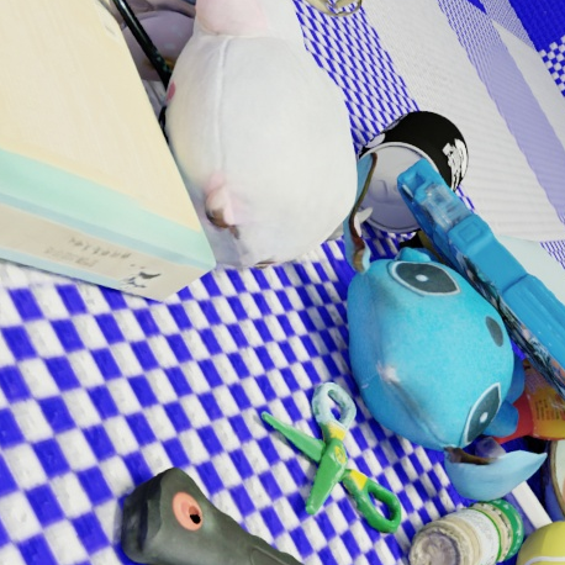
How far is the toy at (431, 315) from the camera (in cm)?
72.9
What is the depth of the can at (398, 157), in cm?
92.1
